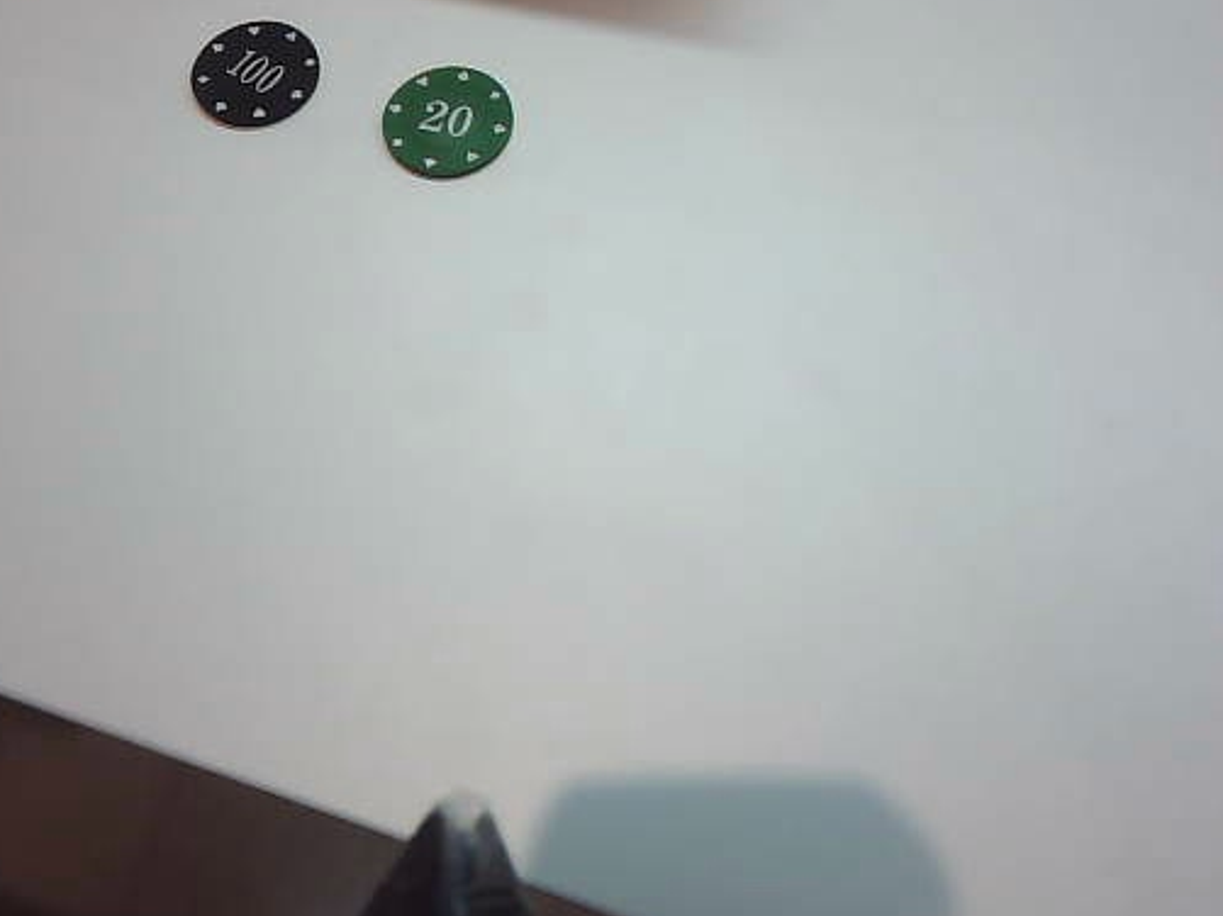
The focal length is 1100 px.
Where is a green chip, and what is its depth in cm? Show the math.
Position in the image: (449, 123)
Edges: (381, 123), (515, 123)
Apparent span = 515 - 381 = 134 px
True span ≈ 4.0 cm
Distance from the camera = focal length * true span / apparent span = 1100 * 4.0 / 134 = 32.8 cm
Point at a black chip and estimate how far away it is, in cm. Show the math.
Position in the image: (257, 74)
Edges: (190, 87), (317, 62)
Apparent span = sqrt((317 - 190)^2 + (87 - 62)^2) = 129 px
True span ≈ 3.9 cm
Distance from the camera = focal length * true span / apparent span = 1100 * 3.9 / 129 = 33.3 cm
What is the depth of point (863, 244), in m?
0.302
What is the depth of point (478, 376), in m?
0.292
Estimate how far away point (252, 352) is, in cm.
29.9
